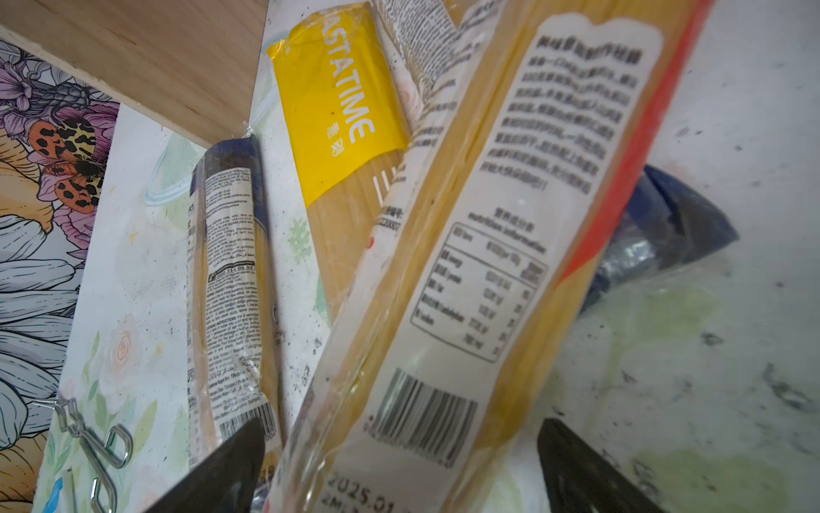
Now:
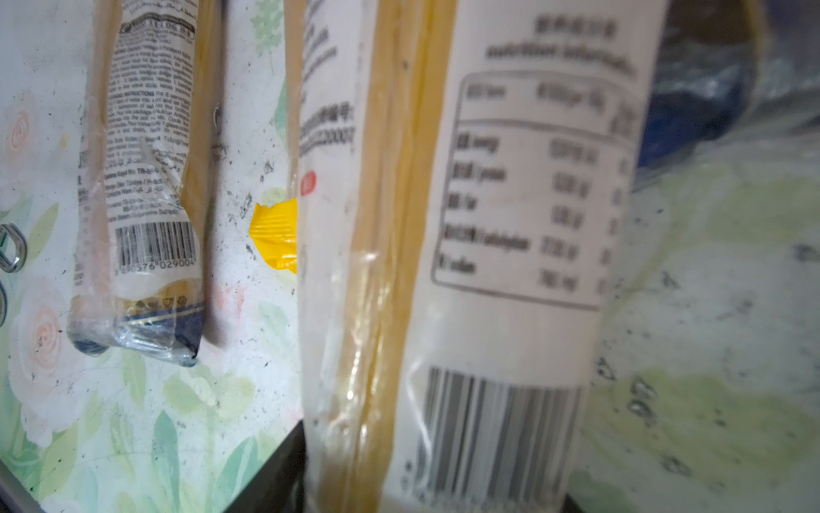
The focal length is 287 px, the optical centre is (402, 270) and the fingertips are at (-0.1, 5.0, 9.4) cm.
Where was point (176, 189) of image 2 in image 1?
[257, 380]
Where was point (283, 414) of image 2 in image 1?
out of view
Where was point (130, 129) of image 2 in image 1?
[223, 347]
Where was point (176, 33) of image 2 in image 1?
[244, 271]
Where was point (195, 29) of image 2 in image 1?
[255, 262]
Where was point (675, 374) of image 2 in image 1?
[662, 453]
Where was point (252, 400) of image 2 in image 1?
out of view
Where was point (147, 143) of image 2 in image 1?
[235, 354]
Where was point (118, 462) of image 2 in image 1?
out of view
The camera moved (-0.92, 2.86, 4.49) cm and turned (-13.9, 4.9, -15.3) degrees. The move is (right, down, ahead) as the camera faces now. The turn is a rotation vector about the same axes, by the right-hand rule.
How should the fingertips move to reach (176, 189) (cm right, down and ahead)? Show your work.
In image 1: (257, 380)
Lens distortion: small, but non-square pixels can throw off triangulation
Depth by eye ≈ 13.4 cm
Right of the camera ≈ -10.5 cm
Down from the camera ≈ -3.6 cm
Offset = (right, down, depth) - fingertips = (-10.5, -3.6, 13.4) - (-0.1, 5.0, 9.4) = (-10.4, -8.6, 4.0) cm
If I closed now, would that point be between the fingertips? no
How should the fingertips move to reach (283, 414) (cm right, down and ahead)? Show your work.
In image 1: out of view, so can't triangulate
Depth by eye ≈ 13.0 cm
Right of the camera ≈ -5.4 cm
Down from the camera ≈ 6.0 cm
Offset = (right, down, depth) - fingertips = (-5.4, 6.0, 13.0) - (-0.1, 5.0, 9.4) = (-5.3, 1.0, 3.6) cm
If I closed now, would that point be between the fingertips? no
